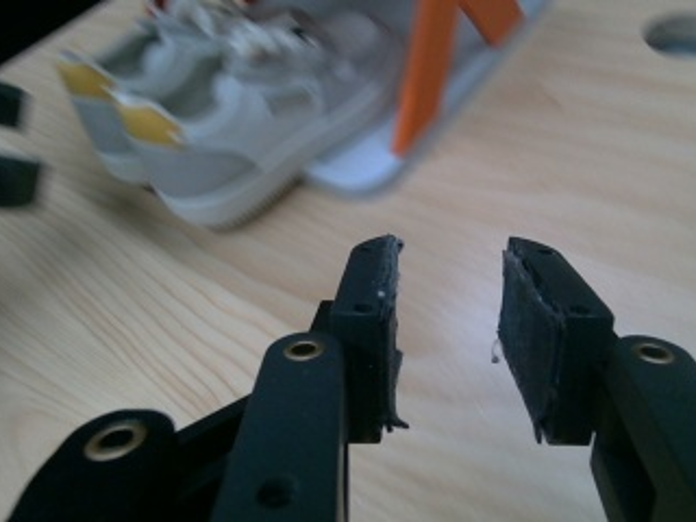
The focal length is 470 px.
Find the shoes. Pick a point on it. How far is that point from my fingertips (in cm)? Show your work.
Where the fingertips would meet: pixel (449, 288), depth ≈ 11.2 cm
Shoes: pixel (203, 131), depth ≈ 21.3 cm
Forward = object depth - fingertip depth = 21.3 - 11.2 = 10.1 cm
Right of the fingertips ≈ -10.3 cm
Down from the fingertips ≈ -6.5 cm
Total distance = √(forward² + right² + down²) = √(10.1² + (-10.3)² + (-6.5)²) = 15.8 cm
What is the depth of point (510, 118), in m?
0.273
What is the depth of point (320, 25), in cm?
26.2
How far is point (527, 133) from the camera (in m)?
0.263
